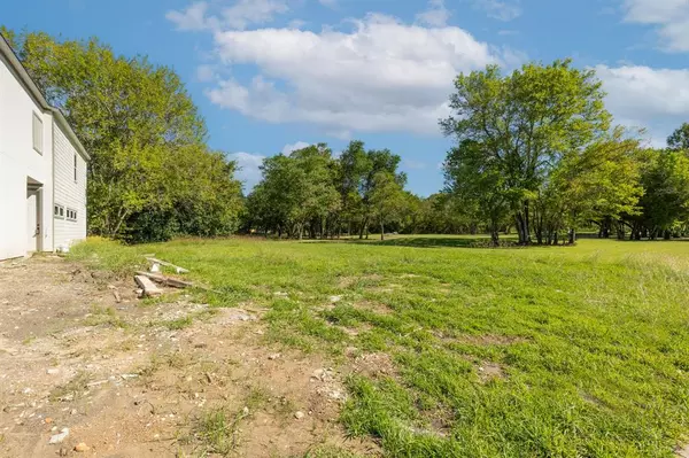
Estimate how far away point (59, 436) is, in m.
2.229
